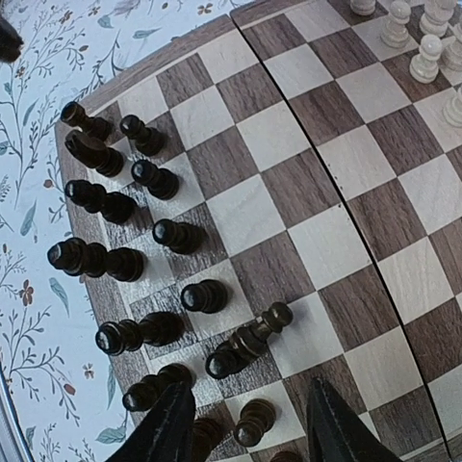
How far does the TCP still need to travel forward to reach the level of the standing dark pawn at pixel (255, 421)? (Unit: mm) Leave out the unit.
12
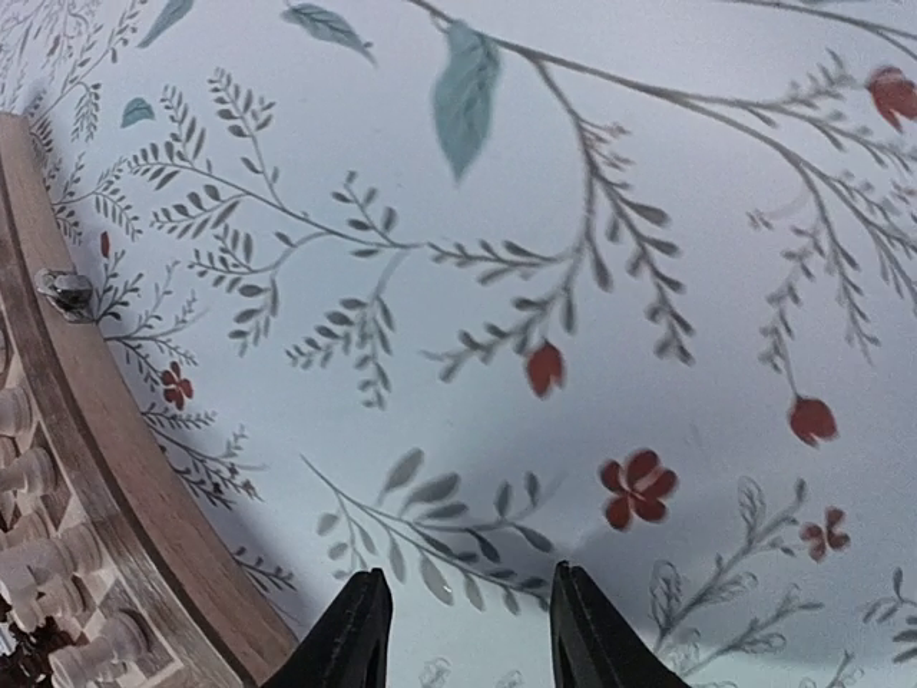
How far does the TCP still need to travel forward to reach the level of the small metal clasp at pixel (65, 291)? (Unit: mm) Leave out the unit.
64
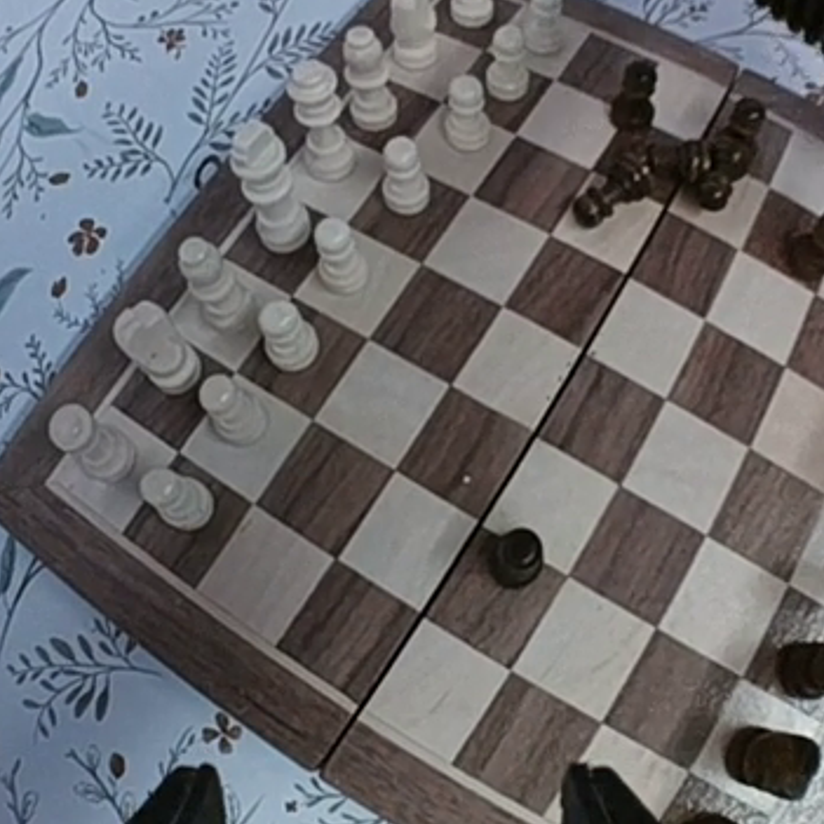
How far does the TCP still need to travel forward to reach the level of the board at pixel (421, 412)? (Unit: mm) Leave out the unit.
149
